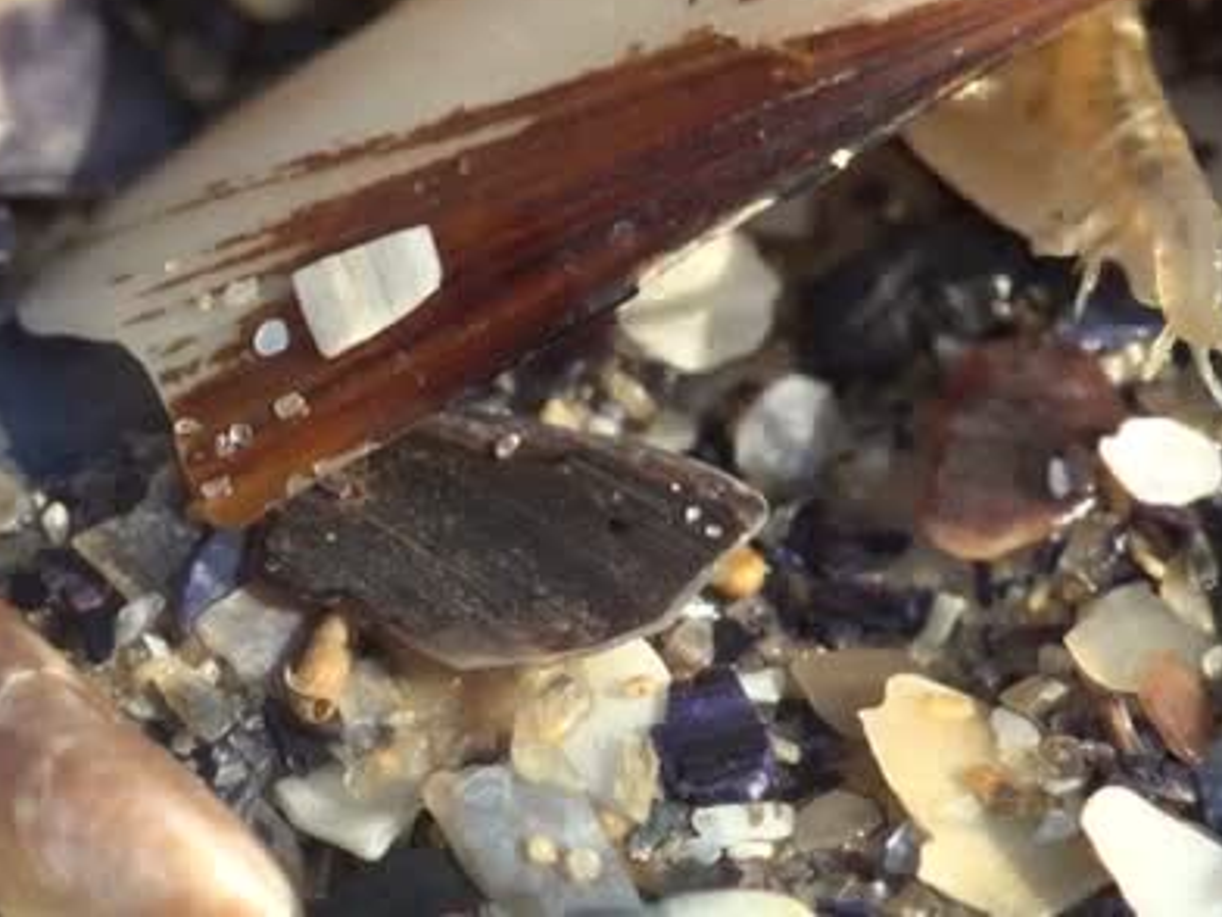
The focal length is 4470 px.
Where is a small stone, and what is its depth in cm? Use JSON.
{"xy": [515, 541], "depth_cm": 10.7}
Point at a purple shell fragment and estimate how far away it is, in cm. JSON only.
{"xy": [715, 743], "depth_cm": 10.7}
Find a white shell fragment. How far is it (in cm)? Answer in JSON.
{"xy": [706, 307], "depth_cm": 11.5}
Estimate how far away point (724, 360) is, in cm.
11.5
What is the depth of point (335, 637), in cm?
10.8
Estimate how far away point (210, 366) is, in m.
0.110
